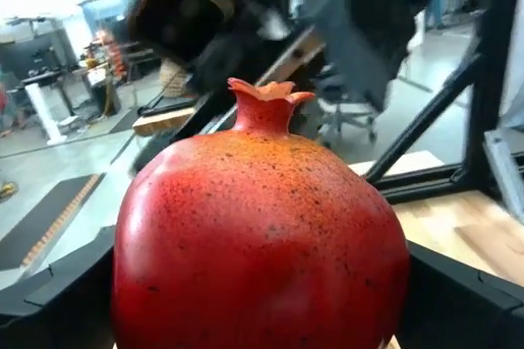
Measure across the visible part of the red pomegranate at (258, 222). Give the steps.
True size ≈ 6.8 cm
Endpoints: (118, 222), (398, 222)
Size in the image = 398 - 118 = 280 px
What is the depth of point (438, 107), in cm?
51.7
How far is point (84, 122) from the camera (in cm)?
539.2
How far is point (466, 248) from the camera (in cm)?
47.3
